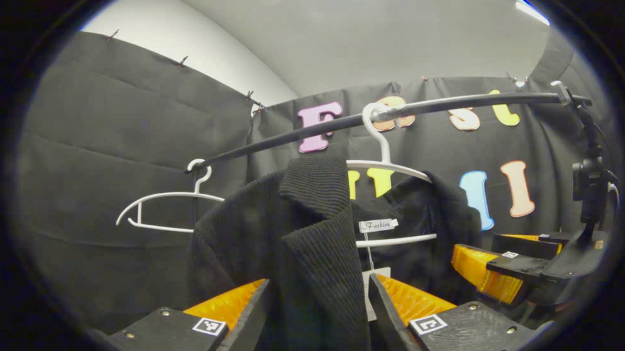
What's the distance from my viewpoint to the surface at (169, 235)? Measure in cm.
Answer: approximately 69.0 centimetres
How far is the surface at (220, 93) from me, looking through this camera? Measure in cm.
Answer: approximately 114.4 centimetres
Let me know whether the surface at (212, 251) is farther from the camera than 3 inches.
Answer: yes
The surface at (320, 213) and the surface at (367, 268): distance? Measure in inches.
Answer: approximately 6.0 inches
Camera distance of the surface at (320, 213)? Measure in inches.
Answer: approximately 5.4 inches
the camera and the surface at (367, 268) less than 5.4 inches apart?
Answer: no
